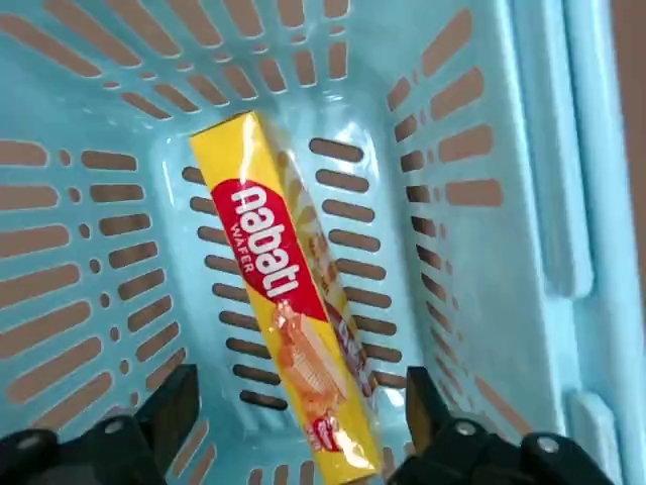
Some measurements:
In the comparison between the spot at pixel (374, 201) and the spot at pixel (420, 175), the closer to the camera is the spot at pixel (420, 175).
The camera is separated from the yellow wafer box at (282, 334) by 19.8 cm.
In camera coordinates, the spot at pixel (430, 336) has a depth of 27.9 cm.
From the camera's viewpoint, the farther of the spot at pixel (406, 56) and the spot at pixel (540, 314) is the spot at pixel (406, 56).
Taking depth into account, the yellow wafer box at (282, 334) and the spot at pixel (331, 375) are 3.3 cm apart.
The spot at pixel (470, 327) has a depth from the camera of 19.2 cm.
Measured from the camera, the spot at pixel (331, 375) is 20.1 cm away.
